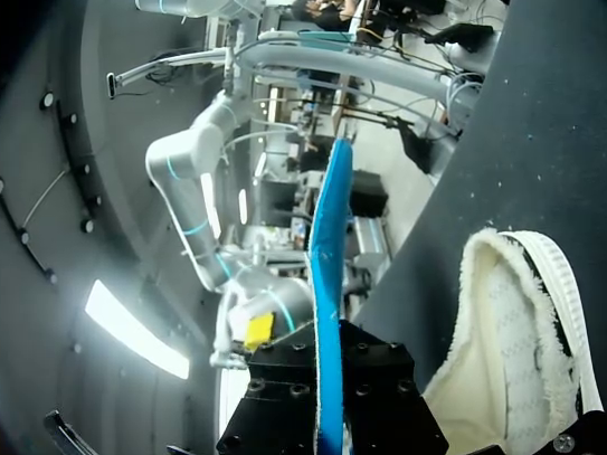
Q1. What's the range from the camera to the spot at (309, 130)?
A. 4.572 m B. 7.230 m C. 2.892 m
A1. A. 4.572 m

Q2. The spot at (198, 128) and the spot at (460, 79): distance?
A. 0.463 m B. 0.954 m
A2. B. 0.954 m

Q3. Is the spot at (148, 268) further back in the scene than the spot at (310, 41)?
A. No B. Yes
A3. B. Yes

